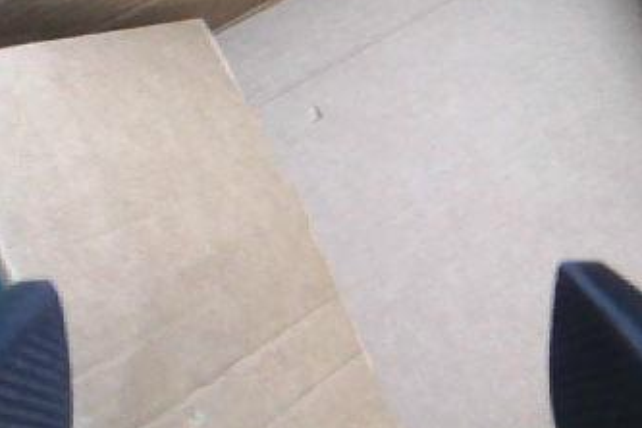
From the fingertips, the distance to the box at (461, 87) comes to 214 mm.
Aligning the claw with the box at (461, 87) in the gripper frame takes 56 mm right and 42 mm down.
